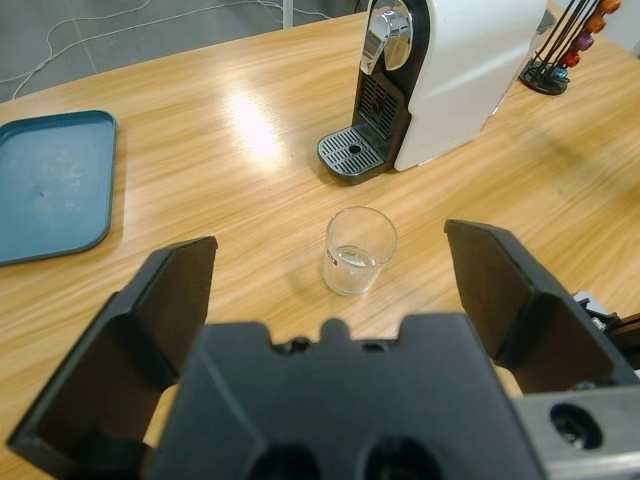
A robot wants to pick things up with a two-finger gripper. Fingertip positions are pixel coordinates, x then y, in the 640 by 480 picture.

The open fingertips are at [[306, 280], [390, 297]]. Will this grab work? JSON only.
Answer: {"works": false, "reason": "slips"}

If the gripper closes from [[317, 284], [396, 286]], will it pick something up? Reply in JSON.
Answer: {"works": false, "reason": "slips"}

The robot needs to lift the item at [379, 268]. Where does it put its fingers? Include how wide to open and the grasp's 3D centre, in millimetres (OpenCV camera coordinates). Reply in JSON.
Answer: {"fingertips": [[318, 234], [397, 264]], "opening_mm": 90, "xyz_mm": [33, -11, 318]}

